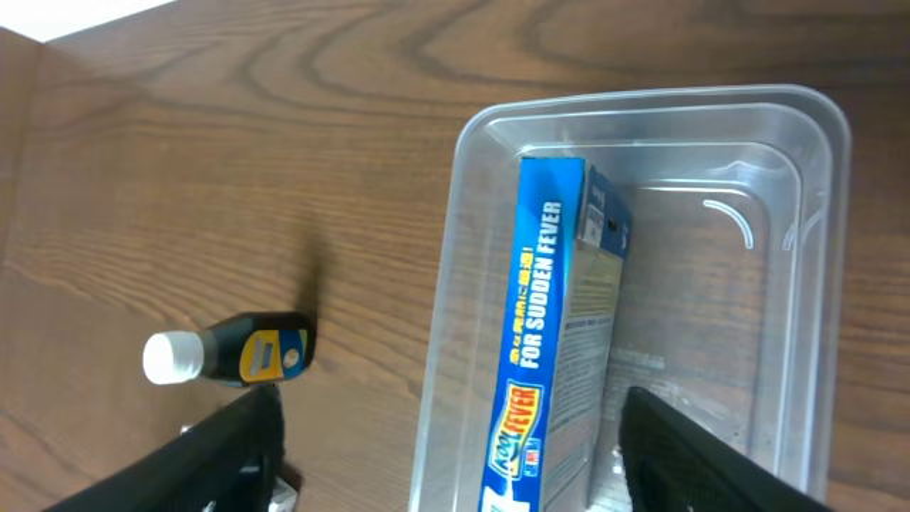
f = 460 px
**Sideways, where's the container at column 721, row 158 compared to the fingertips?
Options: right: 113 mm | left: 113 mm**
right: 113 mm

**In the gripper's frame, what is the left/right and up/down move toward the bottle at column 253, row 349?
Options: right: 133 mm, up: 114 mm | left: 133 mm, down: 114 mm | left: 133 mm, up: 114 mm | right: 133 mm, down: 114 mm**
left: 133 mm, down: 114 mm

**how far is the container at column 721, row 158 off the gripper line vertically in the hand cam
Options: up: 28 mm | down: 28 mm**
up: 28 mm

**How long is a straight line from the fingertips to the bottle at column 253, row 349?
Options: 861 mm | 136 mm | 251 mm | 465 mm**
251 mm

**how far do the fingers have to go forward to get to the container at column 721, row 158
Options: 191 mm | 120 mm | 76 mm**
120 mm

